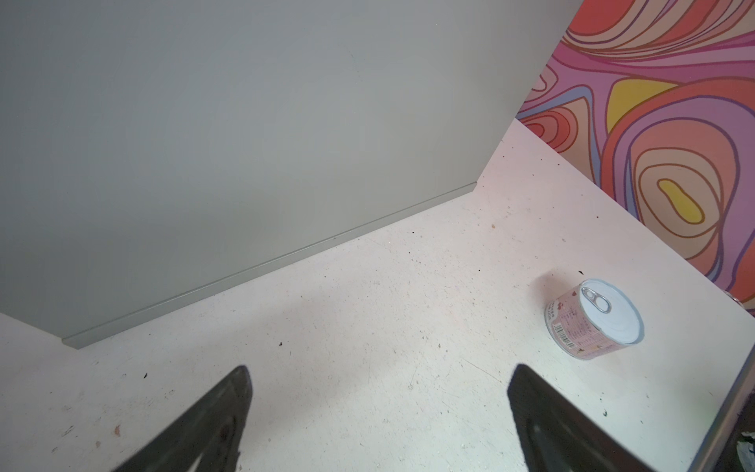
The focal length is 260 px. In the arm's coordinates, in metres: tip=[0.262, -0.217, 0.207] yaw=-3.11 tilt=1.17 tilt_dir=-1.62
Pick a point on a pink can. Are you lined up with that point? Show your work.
Pink can: at (594, 319)
Going straight down, the gripper lands at: (335, 436)
Offset right in the picture: about 0.270 m
Offset up in the picture: about 0.095 m
Picture right, in the arm's axes = (cos(yaw), sin(yaw)) = (cos(-3.11), sin(-3.11)) = (-1.000, -0.032)
Picture up, in the arm's axes = (-sin(yaw), cos(yaw)) = (0.032, -1.000)
Move = offset right * picture right + offset up * picture up = 0.270 * (-1.000, -0.032) + 0.095 * (0.032, -1.000) = (-0.267, -0.104) m
Goal = tip + move = (0.262, -0.217) + (-0.267, -0.104) = (-0.005, -0.321) m
Distance to move = sqrt((-0.267)^2 + (-0.104)^2) = 0.287 m
Lined up (within 0.02 m)? 0.287 >= 0.02, so no
